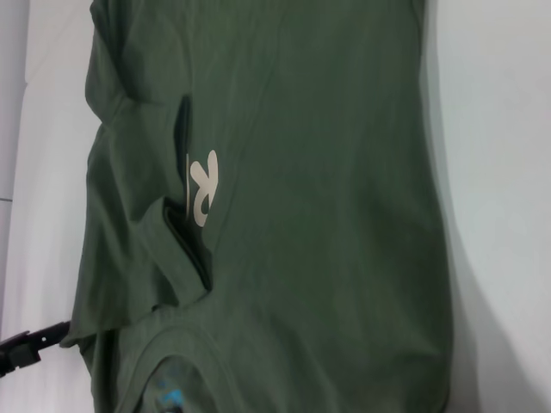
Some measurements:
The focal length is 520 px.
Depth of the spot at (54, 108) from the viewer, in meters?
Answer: 0.725 m
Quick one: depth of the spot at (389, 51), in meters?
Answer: 0.248 m
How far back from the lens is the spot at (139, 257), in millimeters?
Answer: 427 mm
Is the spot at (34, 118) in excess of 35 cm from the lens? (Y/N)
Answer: Y
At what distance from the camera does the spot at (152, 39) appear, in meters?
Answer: 0.466 m
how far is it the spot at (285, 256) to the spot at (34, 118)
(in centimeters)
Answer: 67.9 cm
